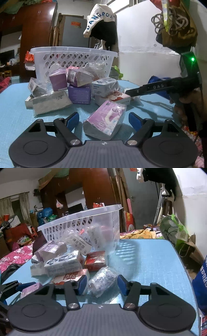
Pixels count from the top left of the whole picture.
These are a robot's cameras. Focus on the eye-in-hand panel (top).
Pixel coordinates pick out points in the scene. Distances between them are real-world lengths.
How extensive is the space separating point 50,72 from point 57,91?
97 mm

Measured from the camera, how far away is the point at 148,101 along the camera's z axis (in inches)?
11.28

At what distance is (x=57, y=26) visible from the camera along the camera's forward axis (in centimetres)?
210.6

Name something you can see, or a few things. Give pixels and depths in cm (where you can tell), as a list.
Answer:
- white slotted basket (72, 57): 25.1 cm
- blue table (15, 106)
- purple carton (79, 95): 21.1 cm
- pink plastic-wrapped box (105, 123)

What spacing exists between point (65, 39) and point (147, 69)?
2.334 meters

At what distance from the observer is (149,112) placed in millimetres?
216

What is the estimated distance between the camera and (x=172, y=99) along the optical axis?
18.4 cm

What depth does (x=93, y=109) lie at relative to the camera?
21.0cm

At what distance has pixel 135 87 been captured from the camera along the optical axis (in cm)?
41.4

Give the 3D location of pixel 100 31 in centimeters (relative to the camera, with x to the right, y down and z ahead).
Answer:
(-3.7, -81.4, 112.4)

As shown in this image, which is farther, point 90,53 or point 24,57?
point 24,57

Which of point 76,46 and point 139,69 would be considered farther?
point 76,46

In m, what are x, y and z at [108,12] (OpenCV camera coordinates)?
(0.080, -1.235, 1.138)

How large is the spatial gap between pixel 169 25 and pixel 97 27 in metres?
0.990

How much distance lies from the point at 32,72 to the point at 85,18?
2.159 meters

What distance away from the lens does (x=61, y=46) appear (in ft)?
7.341

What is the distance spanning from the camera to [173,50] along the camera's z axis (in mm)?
459

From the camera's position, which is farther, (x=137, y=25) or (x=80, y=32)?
(x=80, y=32)
